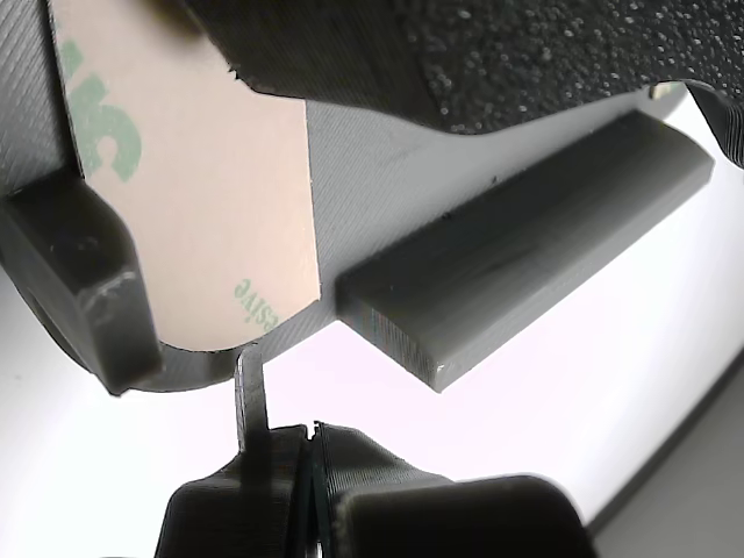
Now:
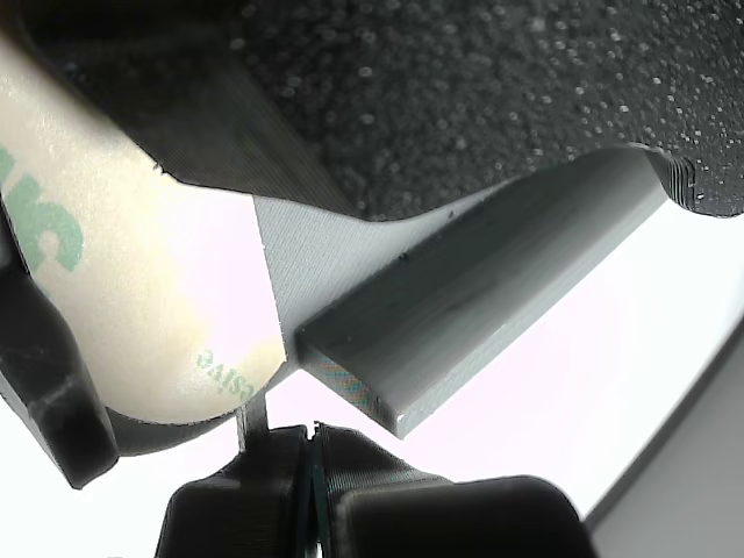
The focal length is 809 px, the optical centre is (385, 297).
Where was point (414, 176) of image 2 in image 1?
[499, 84]
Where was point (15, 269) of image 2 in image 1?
[69, 172]
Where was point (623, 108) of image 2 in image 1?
[696, 42]
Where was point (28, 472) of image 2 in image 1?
[39, 423]
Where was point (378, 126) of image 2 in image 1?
[473, 24]
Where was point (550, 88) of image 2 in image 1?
[633, 8]
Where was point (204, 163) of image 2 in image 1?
[286, 62]
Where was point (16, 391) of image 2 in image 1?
[63, 279]
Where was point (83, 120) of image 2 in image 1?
[155, 25]
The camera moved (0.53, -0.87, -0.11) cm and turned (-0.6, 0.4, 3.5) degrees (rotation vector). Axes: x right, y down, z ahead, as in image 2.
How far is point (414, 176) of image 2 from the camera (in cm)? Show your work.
In image 1: (499, 84)
Lens distortion: too large to triangulate
Estimated depth ≈ 6.3 cm
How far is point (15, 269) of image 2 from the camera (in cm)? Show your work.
In image 1: (69, 172)
Lens distortion: too large to triangulate
Estimated depth ≈ 7.7 cm
